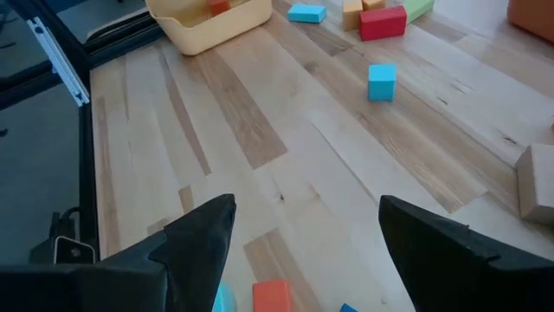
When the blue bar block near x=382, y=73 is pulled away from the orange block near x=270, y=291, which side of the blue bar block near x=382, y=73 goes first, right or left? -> right
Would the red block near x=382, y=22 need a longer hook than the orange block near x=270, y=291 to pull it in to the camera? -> yes
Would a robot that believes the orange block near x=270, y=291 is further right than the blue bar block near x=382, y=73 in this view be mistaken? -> yes
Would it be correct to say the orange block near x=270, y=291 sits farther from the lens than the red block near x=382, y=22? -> no
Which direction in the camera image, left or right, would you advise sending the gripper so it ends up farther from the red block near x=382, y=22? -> left
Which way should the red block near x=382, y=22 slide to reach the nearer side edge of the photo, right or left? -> right
